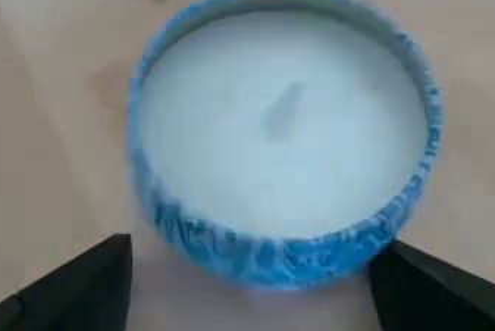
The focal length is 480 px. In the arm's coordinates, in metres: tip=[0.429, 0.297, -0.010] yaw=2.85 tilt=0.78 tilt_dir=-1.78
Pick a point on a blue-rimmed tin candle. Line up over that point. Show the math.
Blue-rimmed tin candle: at (285, 133)
Going straight down, the gripper lands at: (257, 257)
Gap right in the image ≈ 0.006 m
Gap up in the image ≈ 0.018 m
Image right, in the arm's axes = (cos(yaw), sin(yaw)) = (cos(2.85), sin(2.85)) = (-0.958, 0.287)
Image up, in the arm's axes = (-sin(yaw), cos(yaw)) = (-0.287, -0.958)
Move = gap right · image right + gap up · image up = 0.006 · (-0.958, 0.287) + 0.018 · (-0.287, -0.958) = (-0.011, -0.016) m
New position = tip + move = (0.429, 0.297) + (-0.011, -0.016) = (0.418, 0.281) m
Distance to move = √((-0.011)² + (-0.016)²) = 0.019 m
Lined up to begin with (within 0.02 m)? 0.019 < 0.02, so yes
